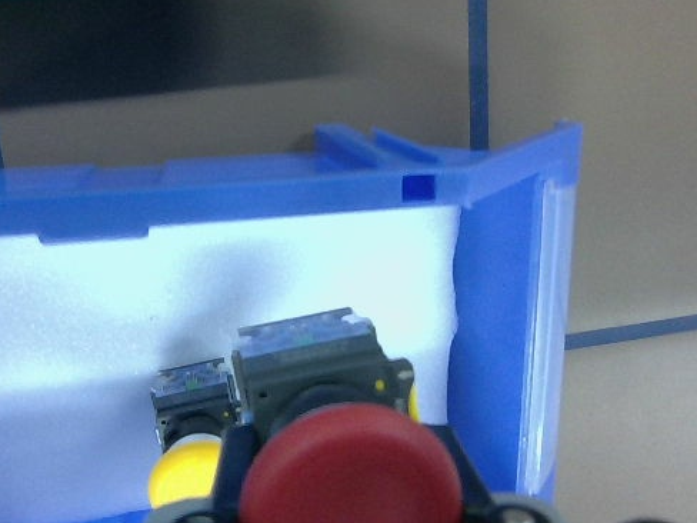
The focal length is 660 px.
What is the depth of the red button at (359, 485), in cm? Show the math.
Real size ≈ 4.0 cm
Edge pixels: (243, 485), (460, 485)
Size in pixels = 460 − 243 = 217 px
Depth = focal length × real size ÷ size in pixels = 660 × 4.0 ÷ 217 = 12.2 cm
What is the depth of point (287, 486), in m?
0.120
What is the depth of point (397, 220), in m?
0.312
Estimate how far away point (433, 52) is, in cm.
32.4
